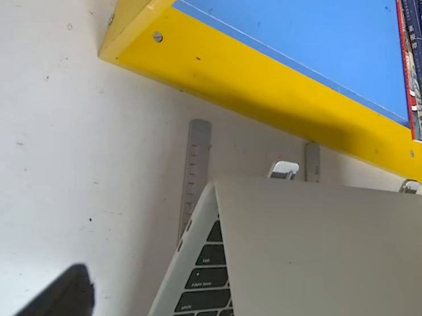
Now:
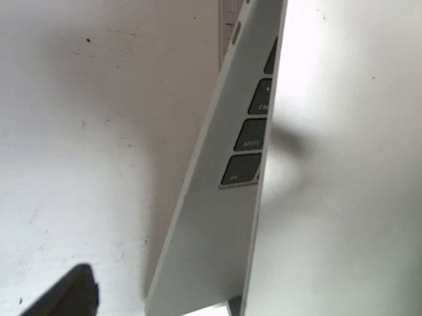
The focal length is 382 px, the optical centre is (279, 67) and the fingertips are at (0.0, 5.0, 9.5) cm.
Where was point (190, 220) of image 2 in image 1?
out of view
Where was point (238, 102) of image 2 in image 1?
[179, 282]
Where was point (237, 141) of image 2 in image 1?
[177, 305]
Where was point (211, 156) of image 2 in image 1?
[159, 315]
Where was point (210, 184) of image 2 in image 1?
out of view
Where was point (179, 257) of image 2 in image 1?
out of view
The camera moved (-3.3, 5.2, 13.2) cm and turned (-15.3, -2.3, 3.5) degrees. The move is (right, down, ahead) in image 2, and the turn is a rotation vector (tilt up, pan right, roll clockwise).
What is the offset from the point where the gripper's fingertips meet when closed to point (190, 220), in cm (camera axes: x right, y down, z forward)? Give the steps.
In image 1: out of view, so can't triangulate
Depth ~ 17.4 cm
Right of the camera ~ -4.0 cm
Down from the camera ~ 6.6 cm
Offset = (right, down, depth) - fingertips = (-4.0, 6.6, 17.4) - (0.0, 5.0, 9.5) = (-4.0, 1.6, 7.9) cm
Between the fingers? no
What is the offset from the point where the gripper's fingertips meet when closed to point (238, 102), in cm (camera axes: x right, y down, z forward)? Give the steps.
In image 1: (179, 282)
Lens distortion: small, but non-square pixels can throw off triangulation
Depth ~ 14.7 cm
Right of the camera = (x - centre x) * depth / focal length = (238 - 279) * 14.7 / 382 = -1.6 cm
Down from the camera = (y - centre y) * depth / focal length = (102 - 67) * 14.7 / 382 = 1.3 cm
Offset = (right, down, depth) - fingertips = (-1.6, 1.3, 14.7) - (0.0, 5.0, 9.5) = (-1.6, -3.7, 5.2) cm
Between the fingers? no
